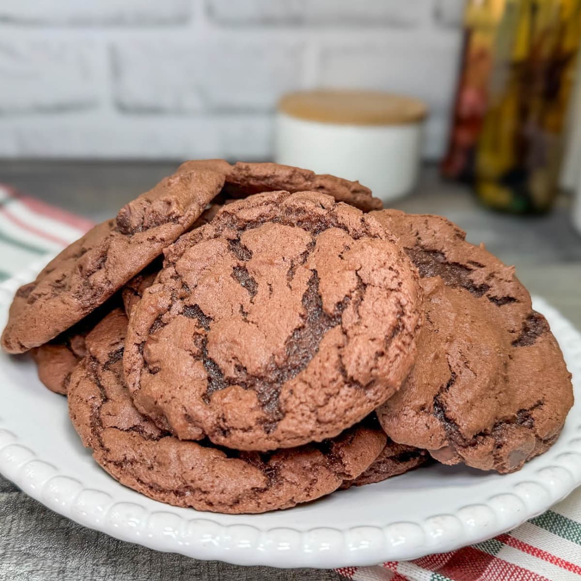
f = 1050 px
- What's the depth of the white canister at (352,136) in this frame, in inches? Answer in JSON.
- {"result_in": 27.7}
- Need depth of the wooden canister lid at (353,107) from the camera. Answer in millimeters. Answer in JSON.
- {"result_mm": 716}
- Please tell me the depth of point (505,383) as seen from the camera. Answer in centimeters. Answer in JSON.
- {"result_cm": 45.9}
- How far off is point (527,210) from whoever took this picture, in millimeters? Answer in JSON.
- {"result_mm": 768}
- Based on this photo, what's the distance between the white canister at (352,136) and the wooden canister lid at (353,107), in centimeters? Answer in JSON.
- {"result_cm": 2.5}
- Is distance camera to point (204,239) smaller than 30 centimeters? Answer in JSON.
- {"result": false}
